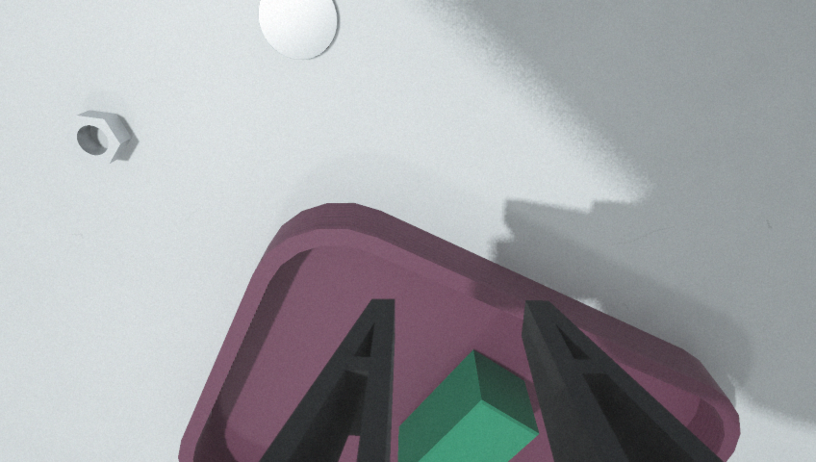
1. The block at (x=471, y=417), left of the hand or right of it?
right
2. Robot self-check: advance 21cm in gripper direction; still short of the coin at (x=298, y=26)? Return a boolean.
false
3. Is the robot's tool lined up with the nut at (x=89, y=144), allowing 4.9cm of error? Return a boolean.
false
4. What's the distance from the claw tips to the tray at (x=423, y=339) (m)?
0.124m
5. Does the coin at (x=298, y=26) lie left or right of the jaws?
left
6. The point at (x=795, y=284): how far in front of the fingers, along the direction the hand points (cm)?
10.0cm
